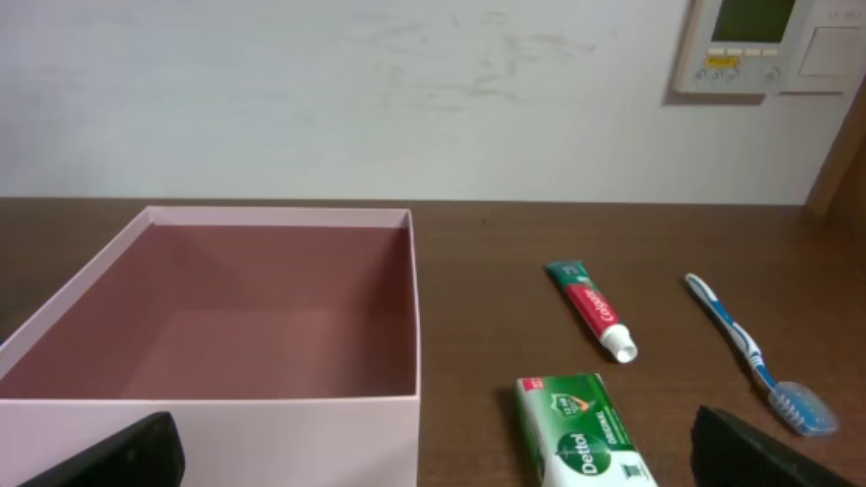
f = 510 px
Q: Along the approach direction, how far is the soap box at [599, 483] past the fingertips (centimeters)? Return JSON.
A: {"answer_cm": 11}
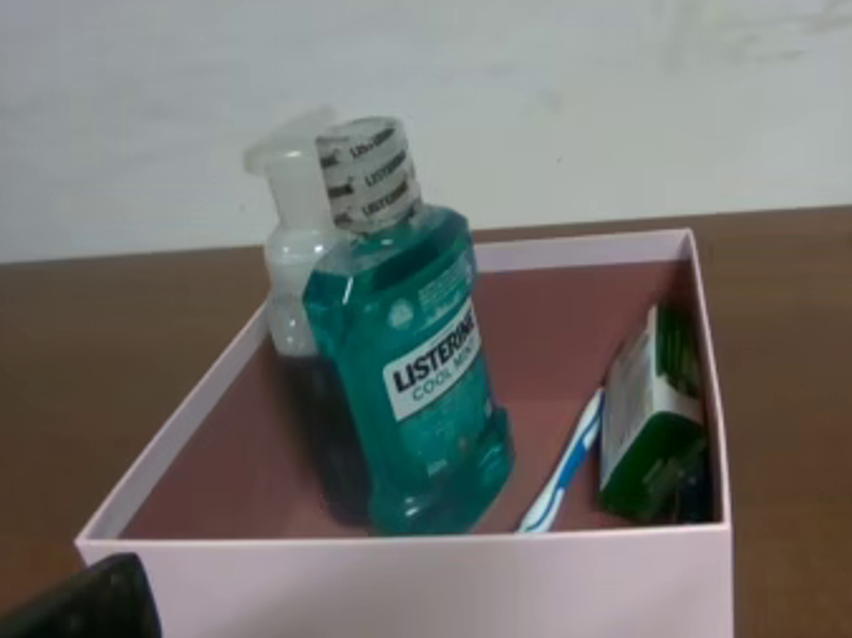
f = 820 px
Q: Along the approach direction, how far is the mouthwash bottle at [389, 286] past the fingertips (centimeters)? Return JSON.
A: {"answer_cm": 19}
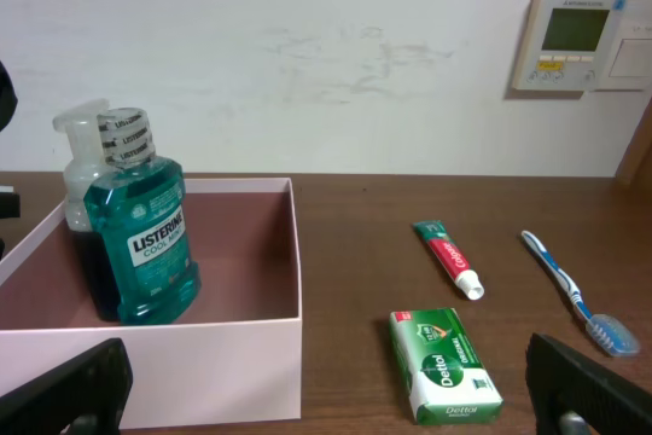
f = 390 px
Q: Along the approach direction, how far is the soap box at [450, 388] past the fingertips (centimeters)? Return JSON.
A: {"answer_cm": 11}
